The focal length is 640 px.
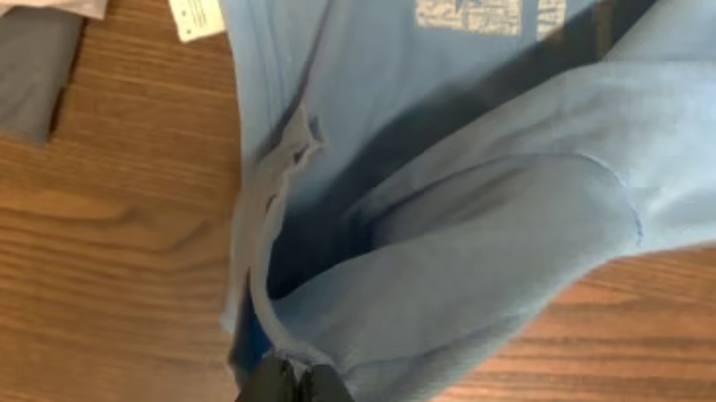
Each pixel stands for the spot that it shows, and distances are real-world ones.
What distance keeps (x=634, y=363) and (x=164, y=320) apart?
23.5 centimetres

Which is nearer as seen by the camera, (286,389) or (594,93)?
(286,389)

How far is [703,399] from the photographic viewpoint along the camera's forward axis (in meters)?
0.33

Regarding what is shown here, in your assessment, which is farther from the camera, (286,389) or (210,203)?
(210,203)

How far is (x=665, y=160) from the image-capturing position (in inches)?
11.23

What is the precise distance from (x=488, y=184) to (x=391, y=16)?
0.09 meters

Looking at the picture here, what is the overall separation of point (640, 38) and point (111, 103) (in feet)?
0.80

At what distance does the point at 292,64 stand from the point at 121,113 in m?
0.09

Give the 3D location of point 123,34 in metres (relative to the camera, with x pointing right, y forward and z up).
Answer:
(-0.113, 0.295, 0.080)

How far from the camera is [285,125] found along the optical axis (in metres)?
0.30

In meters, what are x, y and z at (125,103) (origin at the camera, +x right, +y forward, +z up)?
(-0.114, 0.304, 0.048)

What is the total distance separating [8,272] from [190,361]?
0.353 feet

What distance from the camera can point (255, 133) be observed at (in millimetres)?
302

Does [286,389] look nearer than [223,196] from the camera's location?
Yes

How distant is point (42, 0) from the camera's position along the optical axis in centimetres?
23.9

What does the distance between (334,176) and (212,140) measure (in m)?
0.06

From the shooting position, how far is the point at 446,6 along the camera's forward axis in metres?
0.29

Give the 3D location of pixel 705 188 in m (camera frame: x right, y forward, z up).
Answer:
(0.150, 0.292, 0.006)

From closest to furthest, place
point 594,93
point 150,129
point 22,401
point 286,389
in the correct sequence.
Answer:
1. point 286,389
2. point 594,93
3. point 150,129
4. point 22,401

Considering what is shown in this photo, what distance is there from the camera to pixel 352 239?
1.015ft

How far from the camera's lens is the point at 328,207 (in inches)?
12.19

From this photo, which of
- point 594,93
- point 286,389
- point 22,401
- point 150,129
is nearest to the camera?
point 286,389

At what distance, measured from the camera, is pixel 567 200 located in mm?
277
